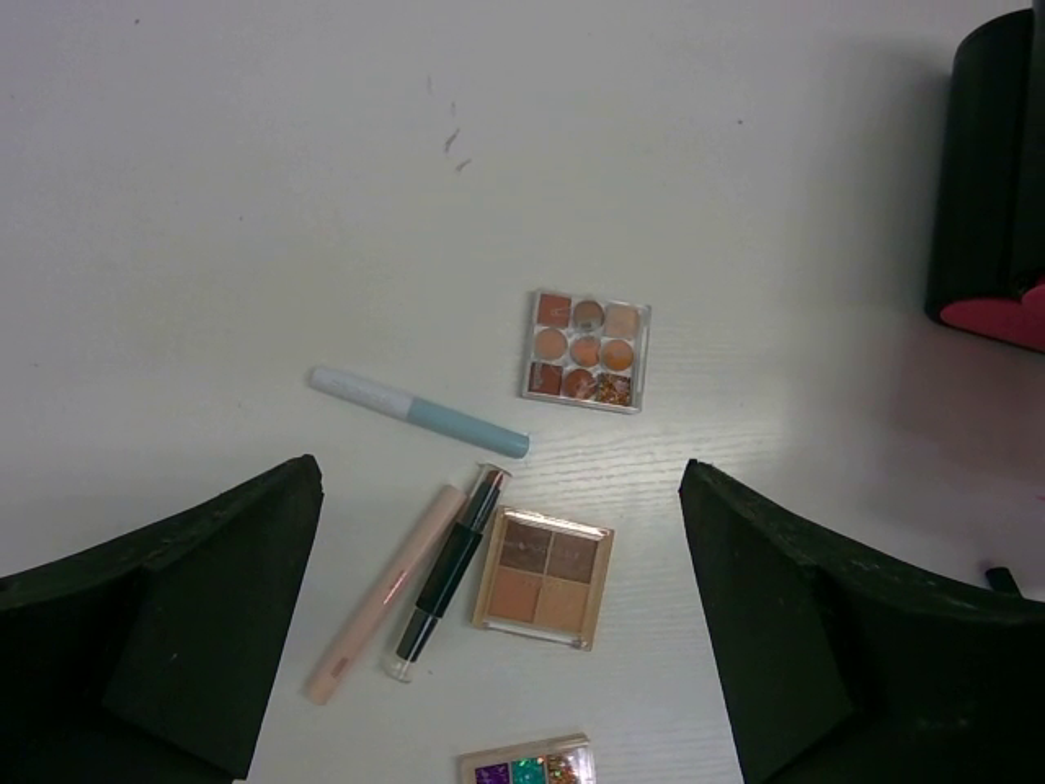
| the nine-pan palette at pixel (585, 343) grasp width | 0.069 m |
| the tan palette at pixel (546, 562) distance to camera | 0.354 m |
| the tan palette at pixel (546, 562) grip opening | 0.067 m |
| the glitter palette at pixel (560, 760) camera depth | 0.344 m |
